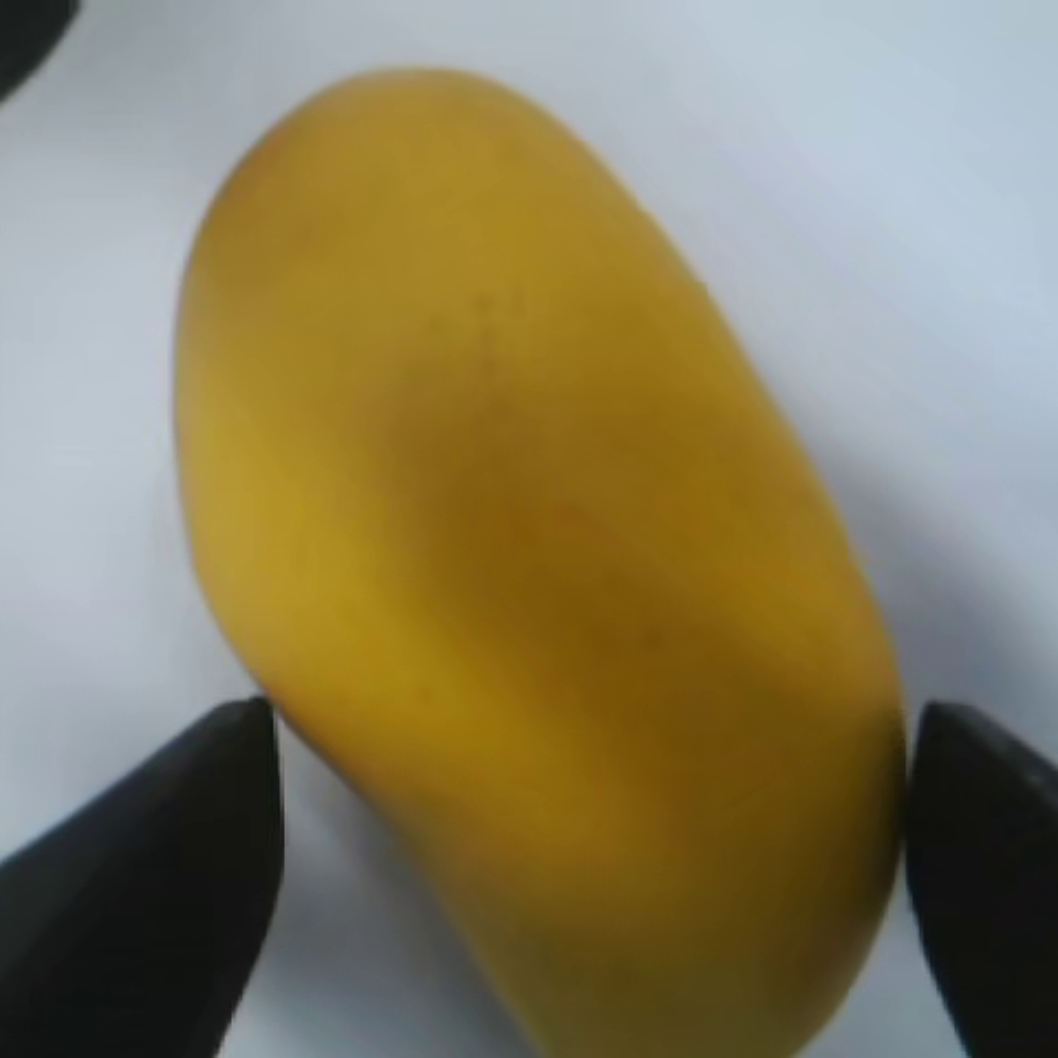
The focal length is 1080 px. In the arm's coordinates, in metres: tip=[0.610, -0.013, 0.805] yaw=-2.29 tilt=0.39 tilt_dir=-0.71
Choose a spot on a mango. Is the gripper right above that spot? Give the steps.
Mango: pixel (525, 596)
Spot straight below the gripper: (587, 773)
Gap right in the image ≈ -0.006 m
Gap up in the image ≈ 0.022 m
Image right, in the arm's axes = (cos(yaw), sin(yaw)) = (cos(-2.29), sin(-2.29)) = (-0.659, -0.752)
Image up, in the arm's axes = (-sin(yaw), cos(yaw)) = (0.752, -0.659)
Move = gap right × image right + gap up × image up = -0.006 × (-0.659, -0.752) + 0.022 × (0.752, -0.659) = (0.020, -0.010) m
New position = tip + move = (0.610, -0.013) + (0.020, -0.010) = (0.630, -0.023) m
Distance to move = √(0.020² + (-0.010)²) = 0.022 m
Lined up (within 0.02 m)? 0.022 ≥ 0.02, so no
